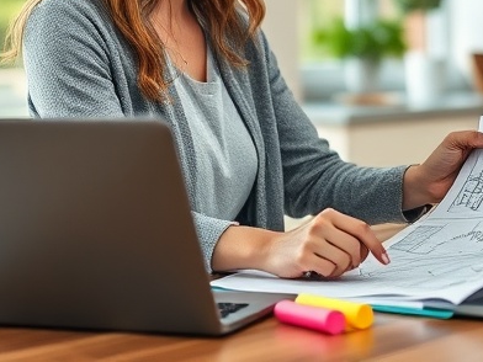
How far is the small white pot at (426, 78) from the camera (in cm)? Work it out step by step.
Edge pixels: (421, 50), (421, 107)
Physical span across the line of sight ≈ 25.5 cm
Span in the image = 107 − 50 = 57 px
Focal length ≈ 1180 px
Distance = focal length × physical span / span in the image = 1180 × 25.5 / 57 = 527.9 cm
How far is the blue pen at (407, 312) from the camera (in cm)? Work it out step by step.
Edge pixels: (371, 306), (453, 315)
Physical span across the line of sight ≈ 8.0 cm
Span in the image = √((453 − 371)² + (315 − 306)²) = 82 px
Distance = focal length × physical span / span in the image = 1180 × 8.0 / 82 = 115.1 cm
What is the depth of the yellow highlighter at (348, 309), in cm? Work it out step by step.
Edge pixels: (295, 301), (374, 315)
Physical span across the line of sight ≈ 7.3 cm
Span in the image = √((374 − 295)² + (315 − 301)²) = 80 px
Distance = focal length × physical span / span in the image = 1180 × 7.3 / 80 = 107.7 cm
